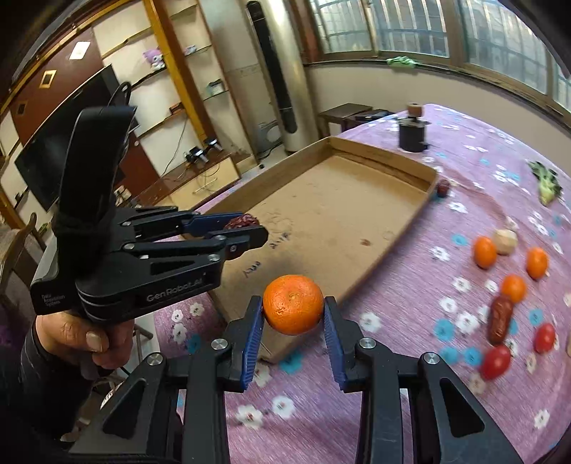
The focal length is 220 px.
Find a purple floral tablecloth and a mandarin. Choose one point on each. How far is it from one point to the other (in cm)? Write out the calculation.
Purple floral tablecloth: at (333, 416), depth ≈ 13.3 cm
Mandarin: at (293, 303), depth ≈ 10.4 cm
Difference in the image plane ≈ 11.2 cm
Depth difference = 13.3 - 10.4 = 2.9 cm
Distance = sqrt(difference in the image plane^2 + depth difference^2) = sqrt(11.2^2 + 2.9^2) = 11.6 cm
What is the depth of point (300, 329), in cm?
10.4
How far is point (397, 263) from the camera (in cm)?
21.2
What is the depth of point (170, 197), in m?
1.51
